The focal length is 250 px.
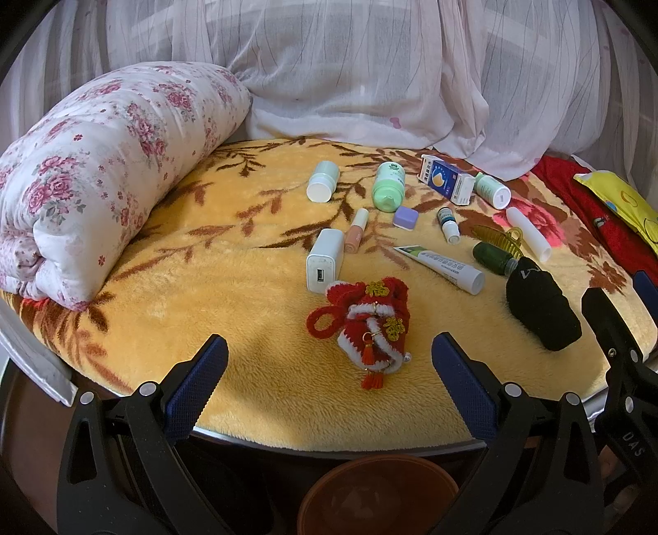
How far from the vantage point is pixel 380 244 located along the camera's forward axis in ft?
0.991

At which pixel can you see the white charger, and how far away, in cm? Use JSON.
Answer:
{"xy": [324, 260], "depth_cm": 20.1}

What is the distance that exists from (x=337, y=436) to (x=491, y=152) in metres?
0.704

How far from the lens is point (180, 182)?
40.8 centimetres

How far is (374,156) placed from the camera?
52.4cm

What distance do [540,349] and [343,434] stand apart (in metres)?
0.176

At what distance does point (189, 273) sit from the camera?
0.224 meters

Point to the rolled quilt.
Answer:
[103,177]

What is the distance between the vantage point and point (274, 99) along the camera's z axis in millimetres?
575

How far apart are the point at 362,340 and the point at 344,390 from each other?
0.135 feet

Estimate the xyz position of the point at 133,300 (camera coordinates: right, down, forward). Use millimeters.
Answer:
(-186, 32, 183)

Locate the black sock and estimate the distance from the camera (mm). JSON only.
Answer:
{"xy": [541, 311], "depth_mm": 152}

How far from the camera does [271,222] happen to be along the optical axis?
321 mm

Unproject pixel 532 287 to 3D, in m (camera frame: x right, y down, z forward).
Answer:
(0.167, 0.017, 0.160)

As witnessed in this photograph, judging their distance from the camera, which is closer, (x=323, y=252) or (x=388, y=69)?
(x=323, y=252)

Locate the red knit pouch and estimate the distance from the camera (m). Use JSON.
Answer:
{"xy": [370, 321], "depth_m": 0.145}

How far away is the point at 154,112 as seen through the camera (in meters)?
0.243

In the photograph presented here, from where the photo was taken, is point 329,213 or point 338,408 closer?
point 338,408

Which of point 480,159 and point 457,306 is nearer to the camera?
point 457,306

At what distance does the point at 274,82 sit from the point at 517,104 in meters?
0.656

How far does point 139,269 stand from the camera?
0.219 meters

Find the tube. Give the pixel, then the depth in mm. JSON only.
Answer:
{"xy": [442, 268], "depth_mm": 225}

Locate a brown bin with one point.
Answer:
(378, 494)
